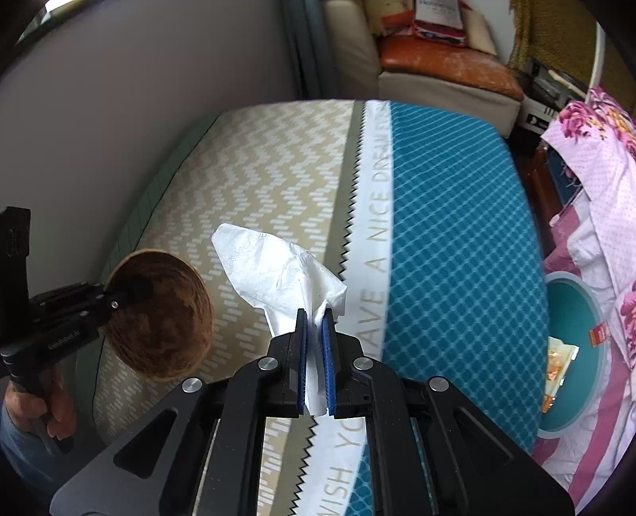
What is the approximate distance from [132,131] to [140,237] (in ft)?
0.75

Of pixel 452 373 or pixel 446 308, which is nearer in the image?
pixel 452 373

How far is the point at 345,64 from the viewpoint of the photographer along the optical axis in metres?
0.75

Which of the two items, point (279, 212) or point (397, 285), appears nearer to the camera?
point (397, 285)

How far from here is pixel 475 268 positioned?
0.638 ft

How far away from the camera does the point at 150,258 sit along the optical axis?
15.5 centimetres

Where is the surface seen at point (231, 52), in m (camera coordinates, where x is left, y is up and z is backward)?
(0.238, 0.587, -0.493)

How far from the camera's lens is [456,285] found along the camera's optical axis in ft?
0.63

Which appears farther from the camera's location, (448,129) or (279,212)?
(448,129)

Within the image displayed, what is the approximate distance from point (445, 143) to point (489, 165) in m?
0.07

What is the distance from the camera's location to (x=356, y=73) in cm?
77.3

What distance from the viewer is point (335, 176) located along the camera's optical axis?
0.27 meters

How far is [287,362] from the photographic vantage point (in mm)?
83

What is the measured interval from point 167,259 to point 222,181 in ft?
0.60

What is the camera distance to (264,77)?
27.06 inches

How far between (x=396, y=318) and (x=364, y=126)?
0.27 m

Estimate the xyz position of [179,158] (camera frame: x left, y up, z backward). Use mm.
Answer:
(243, 176, -369)

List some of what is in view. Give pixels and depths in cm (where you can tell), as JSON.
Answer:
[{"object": "sofa", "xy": [437, 75], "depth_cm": 65.6}, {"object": "white crumpled tissue", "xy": [274, 269], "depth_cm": 14.4}, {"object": "teal round bin", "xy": [585, 370]}, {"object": "bed", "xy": [457, 238], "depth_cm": 21.1}]
